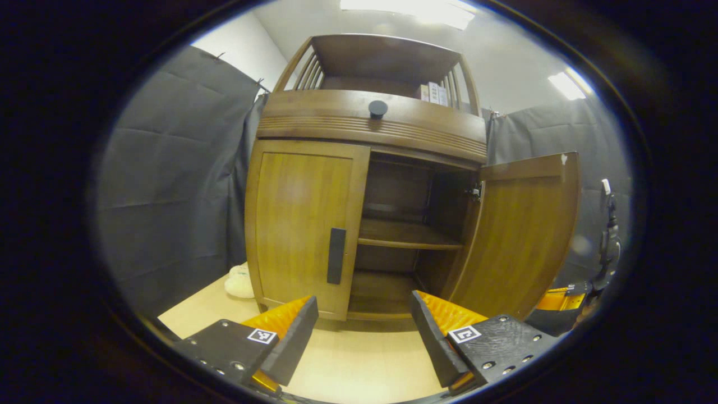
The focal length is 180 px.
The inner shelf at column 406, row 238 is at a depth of forty-seven centimetres.
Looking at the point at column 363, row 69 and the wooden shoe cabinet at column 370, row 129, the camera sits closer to the wooden shoe cabinet at column 370, row 129.
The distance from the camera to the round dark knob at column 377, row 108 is thirty-four centimetres.
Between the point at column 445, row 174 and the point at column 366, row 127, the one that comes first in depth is the point at column 366, row 127.
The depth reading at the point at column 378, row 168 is seventy-eight centimetres.
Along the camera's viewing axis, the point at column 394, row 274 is eighty-one centimetres out.
